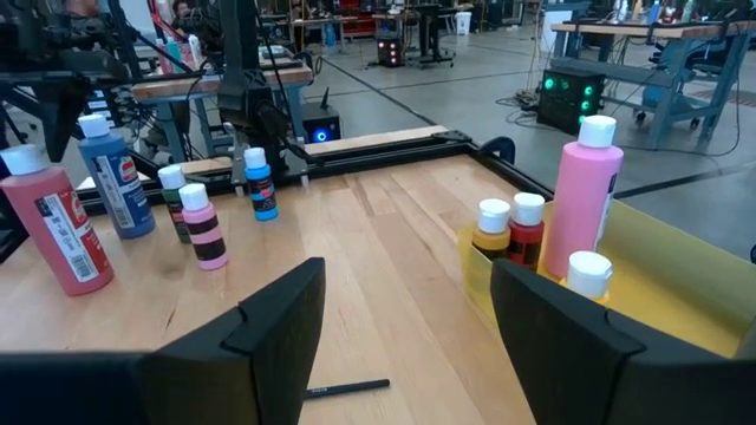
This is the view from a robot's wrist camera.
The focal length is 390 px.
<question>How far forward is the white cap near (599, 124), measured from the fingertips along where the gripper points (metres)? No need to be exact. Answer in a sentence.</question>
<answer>Ignoring sideways offset, the white cap near (599, 124) is ahead of the fingertips along the gripper's axis by 0.24m.</answer>
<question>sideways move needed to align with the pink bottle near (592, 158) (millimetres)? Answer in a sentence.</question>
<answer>I need to move sideways to line up with the pink bottle near (592, 158), and the move is 177mm right.</answer>
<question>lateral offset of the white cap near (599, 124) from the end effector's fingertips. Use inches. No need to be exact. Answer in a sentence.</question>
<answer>Measured sideways from the fingers, the position of the white cap near (599, 124) is 7in right.</answer>
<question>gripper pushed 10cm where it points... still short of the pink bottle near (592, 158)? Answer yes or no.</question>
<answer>Yes.</answer>
